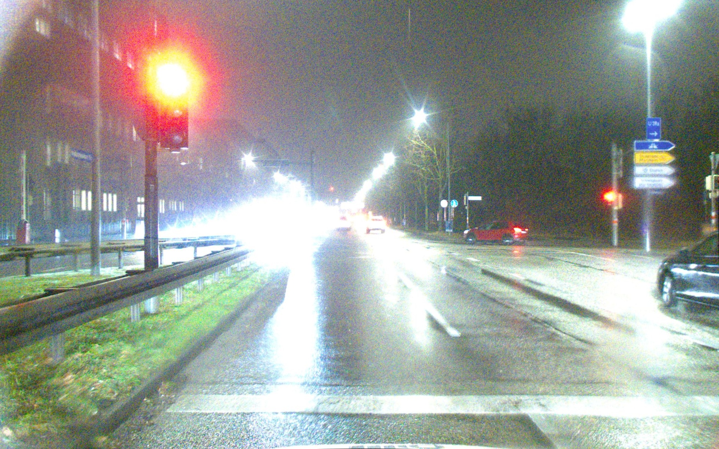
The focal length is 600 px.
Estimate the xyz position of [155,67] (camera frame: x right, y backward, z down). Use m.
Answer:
(-2.99, -8.63, -2.08)

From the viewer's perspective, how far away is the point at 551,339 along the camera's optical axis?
26.3ft

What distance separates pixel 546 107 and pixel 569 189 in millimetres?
12879

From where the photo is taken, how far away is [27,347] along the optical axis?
4.08 metres

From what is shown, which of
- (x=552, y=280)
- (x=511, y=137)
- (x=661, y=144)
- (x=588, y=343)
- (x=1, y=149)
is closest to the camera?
(x=588, y=343)

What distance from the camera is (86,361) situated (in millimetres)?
5479

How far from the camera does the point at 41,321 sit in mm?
4406

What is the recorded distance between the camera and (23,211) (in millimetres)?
36828

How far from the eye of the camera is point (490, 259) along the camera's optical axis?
74.3 feet

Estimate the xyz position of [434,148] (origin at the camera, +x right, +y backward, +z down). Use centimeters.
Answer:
(675, -5862, -668)

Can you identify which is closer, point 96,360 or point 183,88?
point 96,360

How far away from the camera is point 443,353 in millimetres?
7176

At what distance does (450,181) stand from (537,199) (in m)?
14.6

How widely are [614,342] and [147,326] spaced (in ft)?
19.4

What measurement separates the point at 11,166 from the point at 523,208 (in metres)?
45.6

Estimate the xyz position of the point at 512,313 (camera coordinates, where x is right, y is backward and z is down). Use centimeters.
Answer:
(250, -1029, 150)

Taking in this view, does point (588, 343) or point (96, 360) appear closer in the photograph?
point (96, 360)

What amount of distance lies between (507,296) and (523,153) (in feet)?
191

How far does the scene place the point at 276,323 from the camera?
911 centimetres

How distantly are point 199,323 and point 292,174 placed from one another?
113ft

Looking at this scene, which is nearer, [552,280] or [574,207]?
[552,280]

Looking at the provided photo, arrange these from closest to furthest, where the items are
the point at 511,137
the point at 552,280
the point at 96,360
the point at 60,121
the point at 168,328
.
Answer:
the point at 96,360 < the point at 168,328 < the point at 552,280 < the point at 60,121 < the point at 511,137

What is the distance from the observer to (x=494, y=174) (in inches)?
2982
